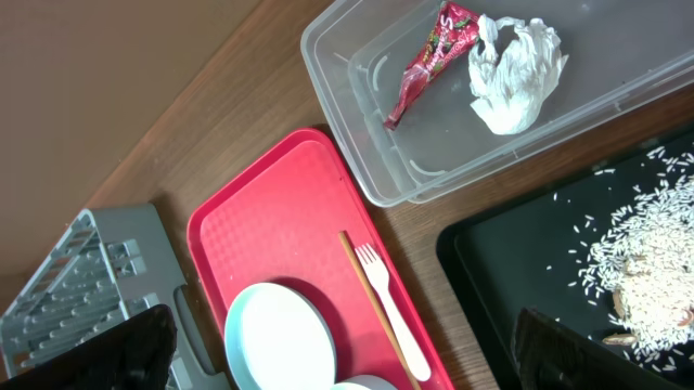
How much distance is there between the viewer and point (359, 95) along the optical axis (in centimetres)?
40.2

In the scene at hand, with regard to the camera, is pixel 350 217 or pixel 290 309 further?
pixel 290 309

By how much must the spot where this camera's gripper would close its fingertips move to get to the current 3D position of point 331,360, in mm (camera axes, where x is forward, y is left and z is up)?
(324, 15, -163)

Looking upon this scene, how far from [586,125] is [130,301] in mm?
597

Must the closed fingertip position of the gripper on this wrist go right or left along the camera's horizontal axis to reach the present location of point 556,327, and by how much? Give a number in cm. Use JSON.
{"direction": "right", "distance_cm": 4.8}

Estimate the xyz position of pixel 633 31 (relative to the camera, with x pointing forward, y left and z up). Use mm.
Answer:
(289, -241, 135)

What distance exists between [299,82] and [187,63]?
20.0cm

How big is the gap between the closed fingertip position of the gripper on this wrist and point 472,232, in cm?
29.1

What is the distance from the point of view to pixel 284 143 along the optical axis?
0.454 metres

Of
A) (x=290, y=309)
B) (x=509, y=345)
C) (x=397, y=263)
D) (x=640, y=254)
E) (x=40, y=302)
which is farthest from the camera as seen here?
(x=40, y=302)

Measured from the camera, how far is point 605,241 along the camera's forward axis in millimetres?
300

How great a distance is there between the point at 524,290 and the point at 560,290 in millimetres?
30

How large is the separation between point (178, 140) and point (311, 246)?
12.22 inches

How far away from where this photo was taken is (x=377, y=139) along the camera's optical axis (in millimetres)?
387

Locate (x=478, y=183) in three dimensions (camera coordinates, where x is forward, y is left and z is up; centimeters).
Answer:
(35.2, -13.5, 1.1)

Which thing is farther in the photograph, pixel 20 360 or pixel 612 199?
pixel 20 360

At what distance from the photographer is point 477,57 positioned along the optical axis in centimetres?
32.9

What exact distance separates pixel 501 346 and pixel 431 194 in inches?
6.50

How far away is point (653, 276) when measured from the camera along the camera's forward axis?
0.930 feet

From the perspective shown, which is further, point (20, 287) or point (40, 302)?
point (20, 287)

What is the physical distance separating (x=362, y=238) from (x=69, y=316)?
714mm

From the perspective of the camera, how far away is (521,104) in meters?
0.296

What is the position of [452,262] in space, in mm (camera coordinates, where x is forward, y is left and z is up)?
(362, -112, -71)

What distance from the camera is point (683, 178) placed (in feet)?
0.902

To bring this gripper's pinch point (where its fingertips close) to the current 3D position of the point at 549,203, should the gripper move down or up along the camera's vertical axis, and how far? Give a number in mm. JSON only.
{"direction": "up", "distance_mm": 27}

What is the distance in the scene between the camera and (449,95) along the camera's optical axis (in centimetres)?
36.1

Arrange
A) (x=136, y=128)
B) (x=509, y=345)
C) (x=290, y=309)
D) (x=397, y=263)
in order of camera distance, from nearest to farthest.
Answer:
(x=509, y=345) < (x=397, y=263) < (x=290, y=309) < (x=136, y=128)
